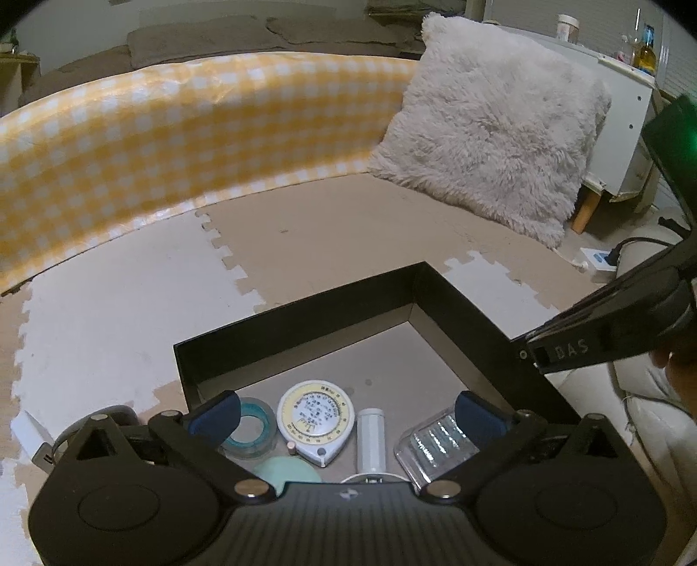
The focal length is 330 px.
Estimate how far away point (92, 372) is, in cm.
22.5
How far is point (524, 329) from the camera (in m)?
0.310
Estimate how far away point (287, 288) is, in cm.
32.1
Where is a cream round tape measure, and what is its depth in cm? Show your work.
Pixel: (316, 415)
Edge pixels: (283, 395), (347, 440)
Span in the image = √((347 - 283)² + (440 - 395)²) = 78 px
Physical span ≈ 5.2 cm
Depth = focal length × physical span / span in the image = 330 × 5.2 / 78 = 22.0 cm
